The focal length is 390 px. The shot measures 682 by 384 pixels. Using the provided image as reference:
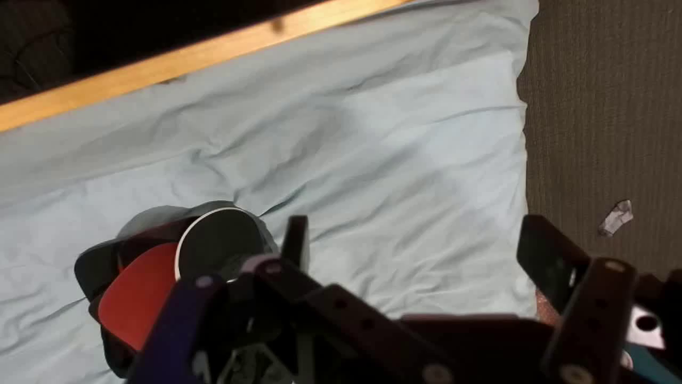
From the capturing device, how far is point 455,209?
0.59 meters

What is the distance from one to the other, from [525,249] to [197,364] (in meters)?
0.13

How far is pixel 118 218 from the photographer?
523 mm

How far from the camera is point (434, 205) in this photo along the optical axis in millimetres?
579

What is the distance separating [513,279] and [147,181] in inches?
23.11

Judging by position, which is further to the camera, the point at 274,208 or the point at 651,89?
the point at 651,89

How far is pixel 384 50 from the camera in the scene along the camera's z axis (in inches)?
18.60

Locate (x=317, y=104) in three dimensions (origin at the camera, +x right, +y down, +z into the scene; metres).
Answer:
(-0.032, -0.112, 0.491)

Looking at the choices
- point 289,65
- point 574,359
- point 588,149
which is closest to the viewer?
point 574,359

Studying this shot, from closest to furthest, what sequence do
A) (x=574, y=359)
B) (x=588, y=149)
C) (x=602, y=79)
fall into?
(x=574, y=359)
(x=602, y=79)
(x=588, y=149)

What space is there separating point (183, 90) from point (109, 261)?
256 millimetres

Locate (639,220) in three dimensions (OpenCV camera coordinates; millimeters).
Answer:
(1277, 117, 1688)

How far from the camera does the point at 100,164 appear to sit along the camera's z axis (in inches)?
19.19

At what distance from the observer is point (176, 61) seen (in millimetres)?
305

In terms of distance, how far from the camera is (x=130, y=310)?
1.504 feet

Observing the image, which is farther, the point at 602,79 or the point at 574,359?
the point at 602,79

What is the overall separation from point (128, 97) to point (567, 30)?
137.6cm

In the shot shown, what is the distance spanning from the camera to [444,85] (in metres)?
0.50

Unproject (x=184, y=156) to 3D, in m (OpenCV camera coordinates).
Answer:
(-0.201, -0.047, 0.495)

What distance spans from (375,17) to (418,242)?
0.33 meters

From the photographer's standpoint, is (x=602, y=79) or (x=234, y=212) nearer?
(x=234, y=212)

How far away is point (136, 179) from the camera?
0.50 metres

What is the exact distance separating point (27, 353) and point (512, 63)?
2.715 ft
